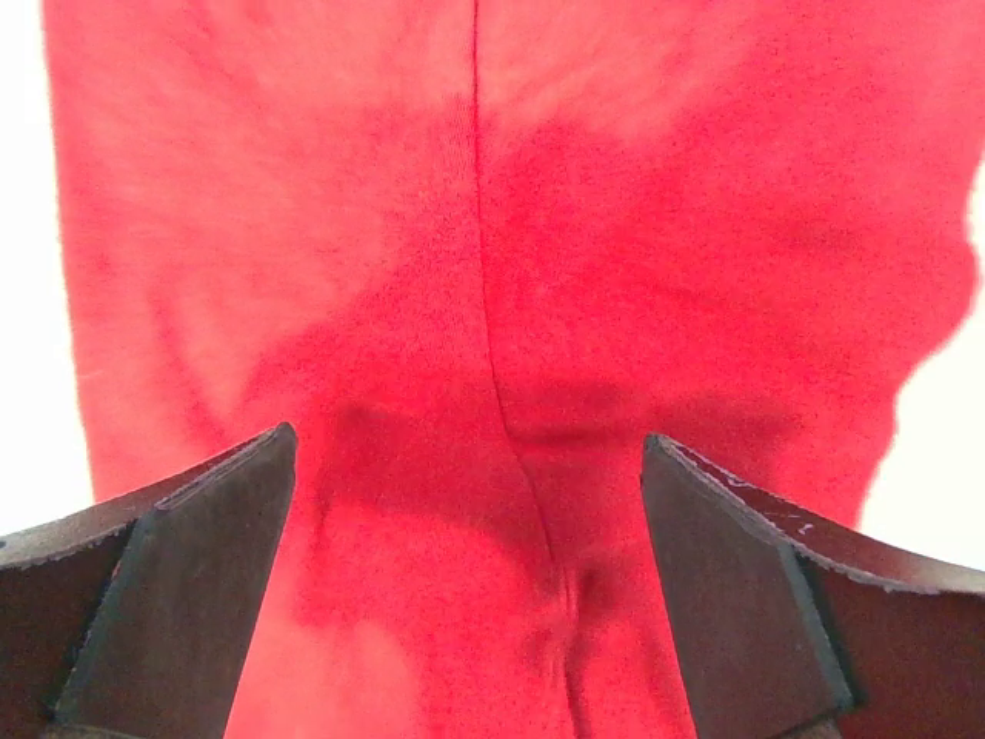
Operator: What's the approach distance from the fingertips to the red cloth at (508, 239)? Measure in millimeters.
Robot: 58 millimetres.
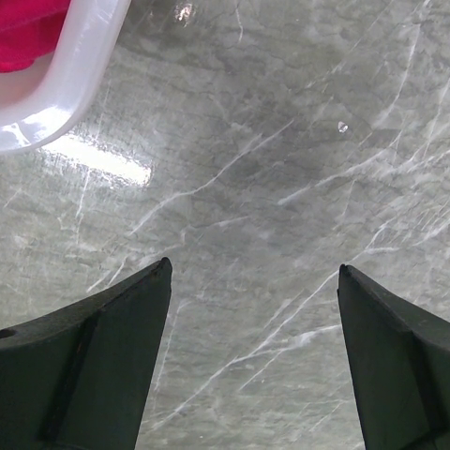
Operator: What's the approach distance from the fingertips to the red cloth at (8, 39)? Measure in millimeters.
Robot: 35 millimetres.
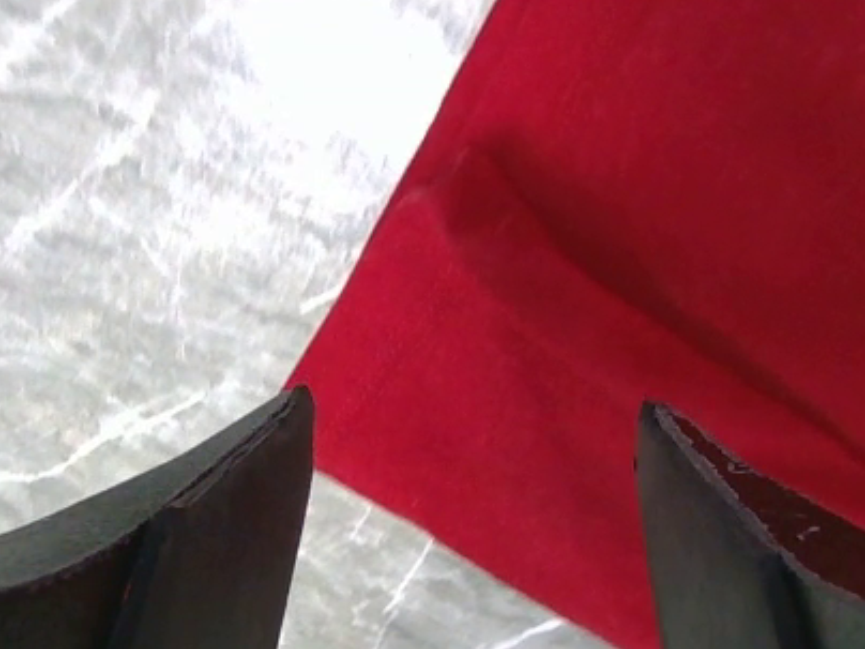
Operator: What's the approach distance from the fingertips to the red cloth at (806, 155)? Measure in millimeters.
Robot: 74 millimetres.
